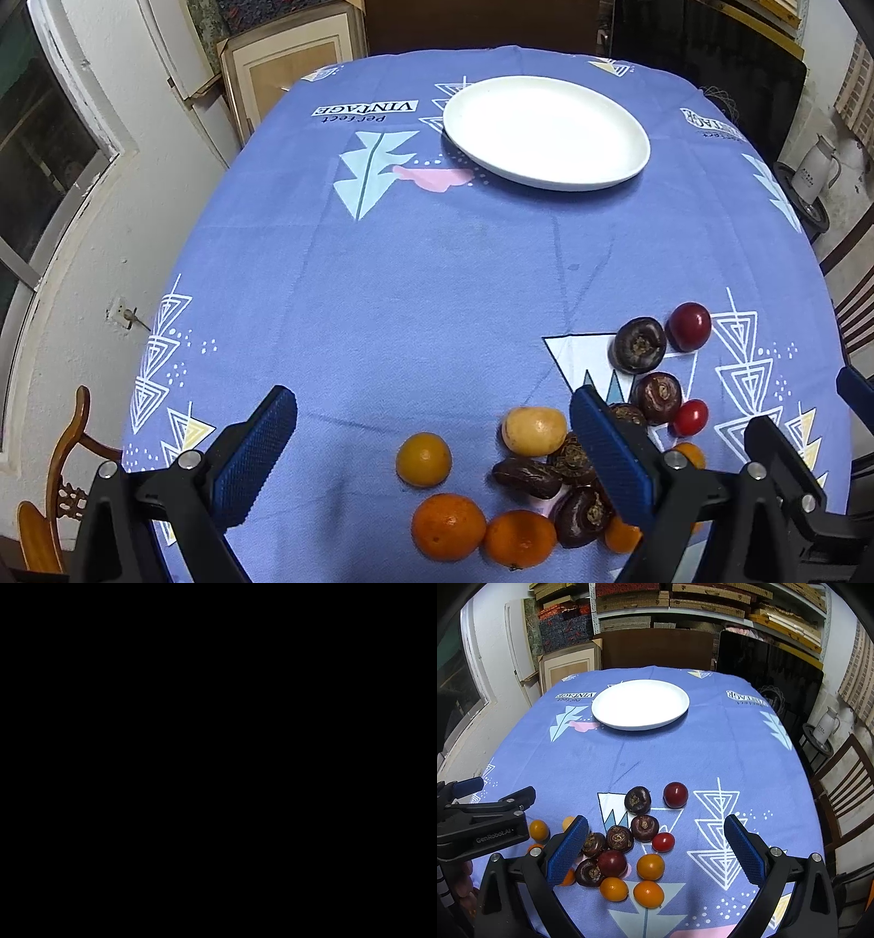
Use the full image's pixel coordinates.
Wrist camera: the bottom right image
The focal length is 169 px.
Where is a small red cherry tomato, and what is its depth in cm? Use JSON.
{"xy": [663, 842], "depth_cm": 21.0}
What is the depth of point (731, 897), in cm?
16.9
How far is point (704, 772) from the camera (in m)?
0.305
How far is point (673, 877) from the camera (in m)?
0.198
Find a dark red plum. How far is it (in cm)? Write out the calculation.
Location: (675, 794)
Edges: (675, 781), (675, 809)
Apparent span = 809 - 781 = 28 px
True span ≈ 4.2 cm
Distance = focal length · true span / apparent span = 169 · 4.2 / 28 = 25.4 cm
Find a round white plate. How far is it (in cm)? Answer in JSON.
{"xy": [640, 704], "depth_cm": 44.1}
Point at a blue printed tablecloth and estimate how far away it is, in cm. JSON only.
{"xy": [683, 757], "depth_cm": 32.7}
